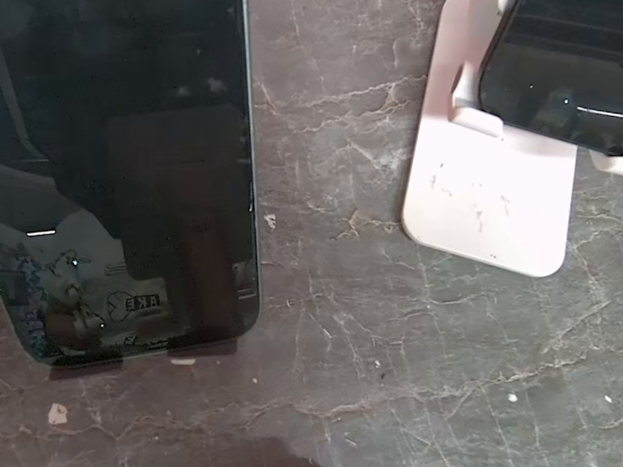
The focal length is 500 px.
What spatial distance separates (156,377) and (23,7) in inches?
4.65

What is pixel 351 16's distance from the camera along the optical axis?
235 mm

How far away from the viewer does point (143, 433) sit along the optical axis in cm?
16.9

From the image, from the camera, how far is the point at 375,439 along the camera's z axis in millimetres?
181

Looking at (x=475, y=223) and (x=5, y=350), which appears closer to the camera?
(x=5, y=350)

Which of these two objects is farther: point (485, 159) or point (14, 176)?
point (485, 159)

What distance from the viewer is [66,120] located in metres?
0.111

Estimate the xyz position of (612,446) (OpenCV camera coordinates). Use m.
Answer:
(0.114, 0.077, 0.194)

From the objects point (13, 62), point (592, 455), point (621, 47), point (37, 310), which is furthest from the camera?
point (592, 455)

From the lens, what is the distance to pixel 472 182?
0.695 feet

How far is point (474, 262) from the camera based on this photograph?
0.209m

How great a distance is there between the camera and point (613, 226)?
0.224 metres

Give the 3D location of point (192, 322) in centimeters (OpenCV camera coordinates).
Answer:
(-3.6, 2.5, 14.5)

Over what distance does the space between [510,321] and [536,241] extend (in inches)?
1.23

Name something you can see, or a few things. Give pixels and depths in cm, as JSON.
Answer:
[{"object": "pale pink phone stand", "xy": [488, 198], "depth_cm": 21.1}]

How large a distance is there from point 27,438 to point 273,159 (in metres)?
0.134

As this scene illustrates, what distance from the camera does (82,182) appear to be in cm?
11.8

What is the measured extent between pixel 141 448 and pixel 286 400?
2.14 inches
